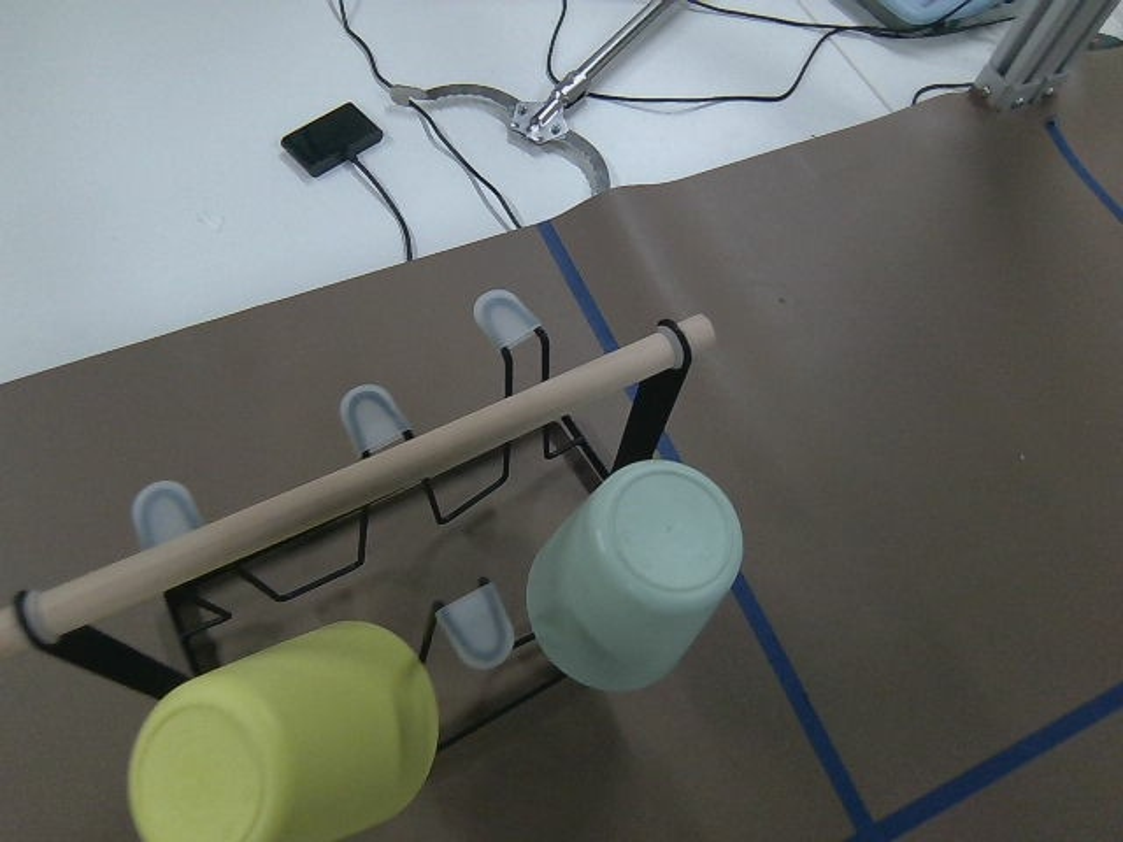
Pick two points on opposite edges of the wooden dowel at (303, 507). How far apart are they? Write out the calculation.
True span ≈ 22.1 cm
Endpoints: (32, 621), (676, 351)
Span in pixels = √((676 - 32)² + (621 - 351)²) = 698 px
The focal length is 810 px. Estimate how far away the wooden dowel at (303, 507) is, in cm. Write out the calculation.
Depth = focal length · true span / span in pixels = 810 · 22.1 / 698 = 25.6 cm
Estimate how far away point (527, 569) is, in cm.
43.8
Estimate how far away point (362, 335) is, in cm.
49.7
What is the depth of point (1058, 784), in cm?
40.9
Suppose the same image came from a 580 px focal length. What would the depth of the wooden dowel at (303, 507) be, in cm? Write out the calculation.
Depth = focal length · true span / span in pixels = 580 · 22.1 / 698 = 18.4 cm
